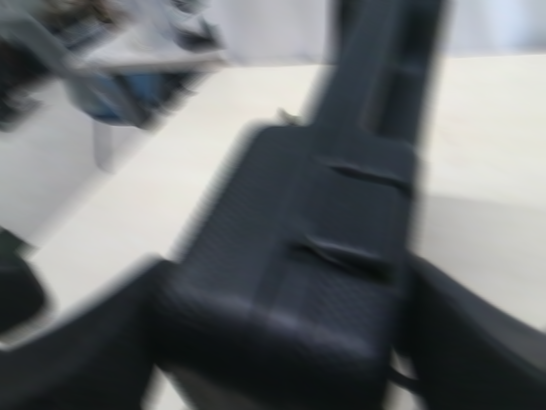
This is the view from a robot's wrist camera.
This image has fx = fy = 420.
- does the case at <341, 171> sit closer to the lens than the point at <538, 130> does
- yes
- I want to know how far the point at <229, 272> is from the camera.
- about 0.090m
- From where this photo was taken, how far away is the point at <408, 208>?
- about 0.104m
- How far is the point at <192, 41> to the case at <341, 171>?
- about 0.795m
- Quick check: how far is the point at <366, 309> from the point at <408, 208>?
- about 0.030m
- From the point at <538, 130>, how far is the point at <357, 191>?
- about 0.389m
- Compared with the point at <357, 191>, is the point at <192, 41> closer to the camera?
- no
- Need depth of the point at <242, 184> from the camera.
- about 0.107m
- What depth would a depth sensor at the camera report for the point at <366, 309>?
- about 0.086m
